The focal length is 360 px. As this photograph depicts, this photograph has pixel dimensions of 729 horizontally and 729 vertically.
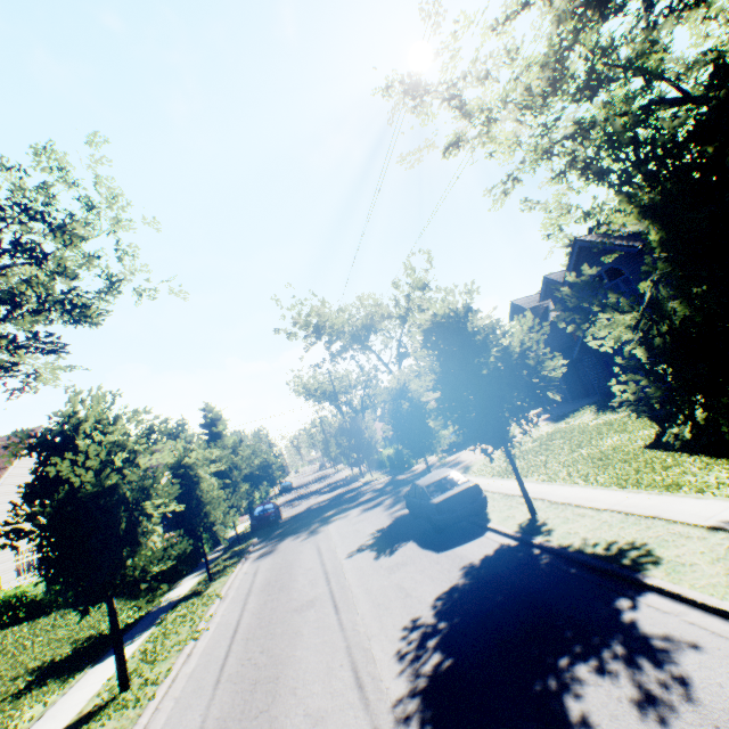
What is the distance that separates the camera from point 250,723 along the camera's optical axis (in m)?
5.92

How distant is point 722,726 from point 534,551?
5.05 meters

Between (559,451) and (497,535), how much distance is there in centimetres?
880

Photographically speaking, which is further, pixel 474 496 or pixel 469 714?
pixel 474 496

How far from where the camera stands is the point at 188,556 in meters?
20.0

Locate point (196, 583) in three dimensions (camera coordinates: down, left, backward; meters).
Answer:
(9.93, 7.61, -16.50)

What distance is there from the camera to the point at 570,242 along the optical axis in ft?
202

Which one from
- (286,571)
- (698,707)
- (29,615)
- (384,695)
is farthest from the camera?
(29,615)

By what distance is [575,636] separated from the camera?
5359mm

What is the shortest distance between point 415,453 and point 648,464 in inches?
381

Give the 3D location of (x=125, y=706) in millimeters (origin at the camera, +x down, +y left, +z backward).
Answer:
(7124, 4966, -7586)

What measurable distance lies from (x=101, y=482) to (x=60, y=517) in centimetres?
160

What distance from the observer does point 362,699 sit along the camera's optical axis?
5562mm

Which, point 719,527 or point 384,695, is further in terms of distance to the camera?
point 719,527

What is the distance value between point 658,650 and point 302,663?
19.7ft

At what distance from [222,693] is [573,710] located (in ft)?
21.0

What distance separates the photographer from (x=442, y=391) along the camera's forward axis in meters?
10.4

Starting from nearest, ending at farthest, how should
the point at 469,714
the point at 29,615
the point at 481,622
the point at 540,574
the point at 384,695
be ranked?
the point at 469,714 < the point at 384,695 < the point at 481,622 < the point at 540,574 < the point at 29,615

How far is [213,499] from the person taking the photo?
1680cm

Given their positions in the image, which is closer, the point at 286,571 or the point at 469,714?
the point at 469,714

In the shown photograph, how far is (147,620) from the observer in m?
13.5

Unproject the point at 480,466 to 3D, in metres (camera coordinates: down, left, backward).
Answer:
(5.92, -6.72, -21.17)

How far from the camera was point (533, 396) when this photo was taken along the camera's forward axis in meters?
10.2
